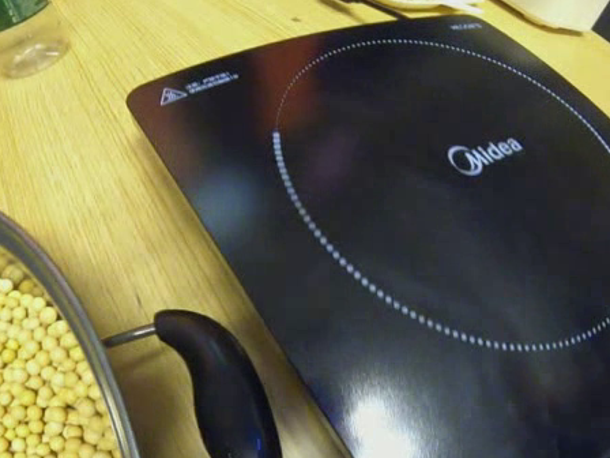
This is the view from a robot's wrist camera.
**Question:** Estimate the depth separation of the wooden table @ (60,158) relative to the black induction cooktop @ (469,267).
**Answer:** 8.5 cm

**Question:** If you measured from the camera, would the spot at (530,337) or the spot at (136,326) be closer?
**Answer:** The spot at (530,337)

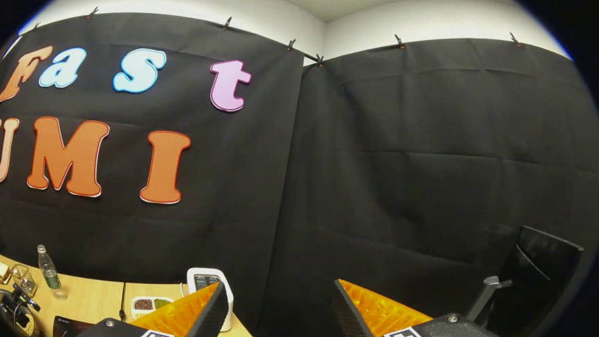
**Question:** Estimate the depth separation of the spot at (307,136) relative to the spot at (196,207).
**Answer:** 20.0 cm

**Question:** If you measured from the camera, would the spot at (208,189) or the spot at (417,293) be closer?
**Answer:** The spot at (417,293)

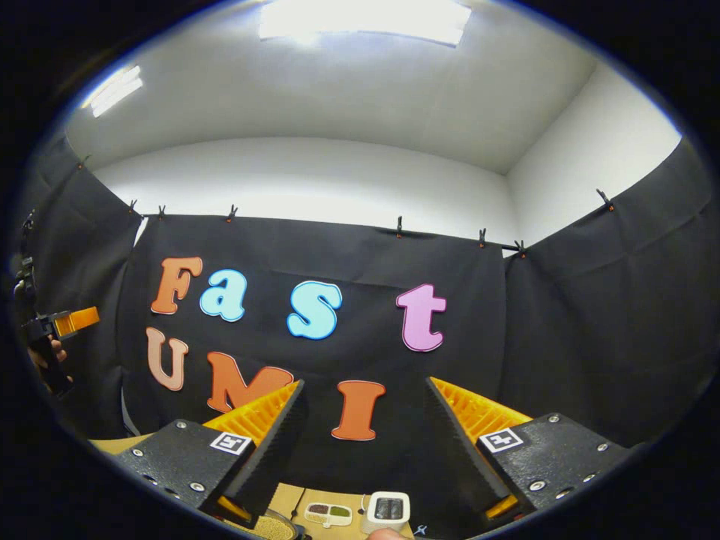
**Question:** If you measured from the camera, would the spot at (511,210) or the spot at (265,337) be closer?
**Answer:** The spot at (265,337)

